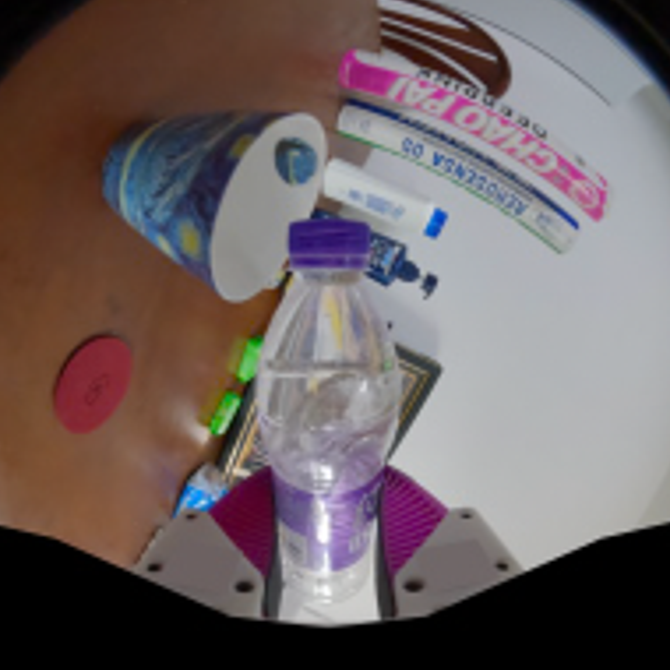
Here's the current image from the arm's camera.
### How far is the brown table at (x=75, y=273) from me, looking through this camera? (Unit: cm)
13.3 centimeters

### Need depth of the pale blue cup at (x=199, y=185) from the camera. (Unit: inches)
3.5 inches

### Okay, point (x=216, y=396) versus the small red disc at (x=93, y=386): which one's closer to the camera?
the small red disc at (x=93, y=386)

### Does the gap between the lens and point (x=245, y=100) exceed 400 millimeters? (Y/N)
N

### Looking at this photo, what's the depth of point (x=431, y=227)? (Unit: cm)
44.5 centimeters

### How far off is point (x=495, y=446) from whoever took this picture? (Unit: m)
0.670 meters

